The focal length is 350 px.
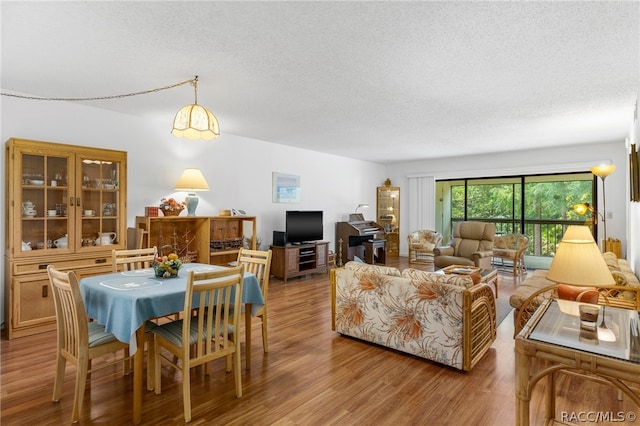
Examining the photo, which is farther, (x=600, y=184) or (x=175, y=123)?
(x=600, y=184)

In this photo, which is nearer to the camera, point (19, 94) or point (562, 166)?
point (19, 94)

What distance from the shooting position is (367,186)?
889 cm

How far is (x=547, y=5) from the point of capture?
209 cm

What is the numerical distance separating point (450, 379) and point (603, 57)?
9.28 feet

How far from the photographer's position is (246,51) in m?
2.72

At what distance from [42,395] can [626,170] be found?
8233 millimetres

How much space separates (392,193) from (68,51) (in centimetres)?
758

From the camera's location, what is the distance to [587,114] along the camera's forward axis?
14.7ft

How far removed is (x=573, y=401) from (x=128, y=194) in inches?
196

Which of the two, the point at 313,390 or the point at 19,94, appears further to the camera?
the point at 19,94

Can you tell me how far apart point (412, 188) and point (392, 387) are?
689cm

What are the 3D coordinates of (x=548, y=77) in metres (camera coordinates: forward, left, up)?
(3.23, -2.11, 1.25)

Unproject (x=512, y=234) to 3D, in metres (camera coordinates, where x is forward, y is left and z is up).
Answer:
(7.14, -3.92, -0.44)

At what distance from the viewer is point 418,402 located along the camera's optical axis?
7.77ft

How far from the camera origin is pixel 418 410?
2277mm

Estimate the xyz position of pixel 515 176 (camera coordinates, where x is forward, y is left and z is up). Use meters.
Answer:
(7.49, -4.17, 0.78)

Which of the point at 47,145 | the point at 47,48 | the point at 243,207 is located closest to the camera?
the point at 47,48

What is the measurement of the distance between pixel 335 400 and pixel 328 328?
141cm

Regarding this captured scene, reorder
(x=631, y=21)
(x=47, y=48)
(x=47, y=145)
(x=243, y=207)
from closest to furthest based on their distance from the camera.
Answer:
(x=631, y=21), (x=47, y=48), (x=47, y=145), (x=243, y=207)

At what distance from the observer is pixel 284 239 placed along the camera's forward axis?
20.4 feet

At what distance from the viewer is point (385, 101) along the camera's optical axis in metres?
3.96

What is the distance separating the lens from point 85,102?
4070 mm
